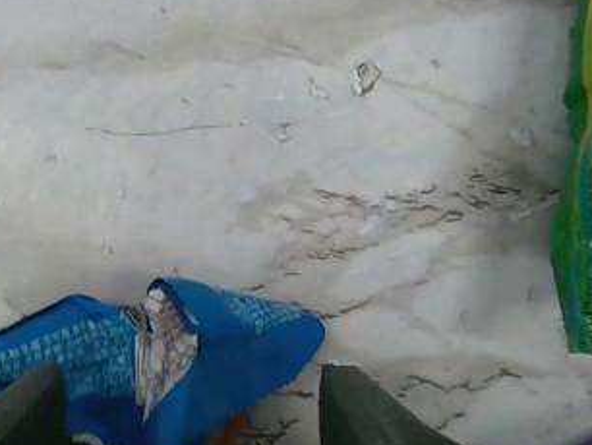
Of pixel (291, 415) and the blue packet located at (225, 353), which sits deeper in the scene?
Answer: pixel (291, 415)
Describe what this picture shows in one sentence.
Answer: A crumpled blue packet lies at the lower left of a dirty, whitish surface with dark marks and bits of debris, with part of a green and yellow item at the right edge and dark gripper fingers at the bottom.
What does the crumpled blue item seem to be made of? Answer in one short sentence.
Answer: It seems to be made of thin, flexible plastic.
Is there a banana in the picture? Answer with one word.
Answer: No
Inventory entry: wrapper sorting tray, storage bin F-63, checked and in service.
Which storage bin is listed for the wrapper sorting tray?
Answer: Bin F-63
